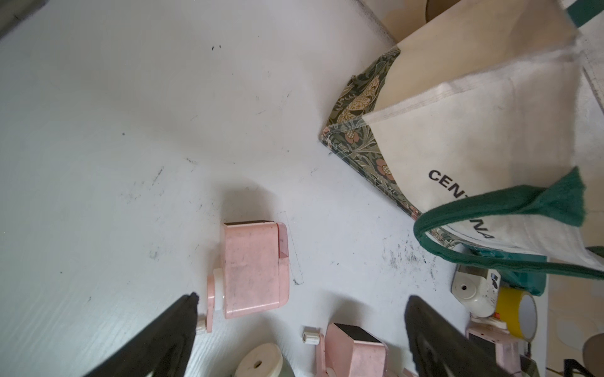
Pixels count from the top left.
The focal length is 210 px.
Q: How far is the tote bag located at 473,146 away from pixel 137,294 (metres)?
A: ~0.317 m.
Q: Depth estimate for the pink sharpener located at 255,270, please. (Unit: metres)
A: ~0.192 m.
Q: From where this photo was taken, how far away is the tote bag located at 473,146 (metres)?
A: ~0.168 m.
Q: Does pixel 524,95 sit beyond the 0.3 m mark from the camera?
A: No.
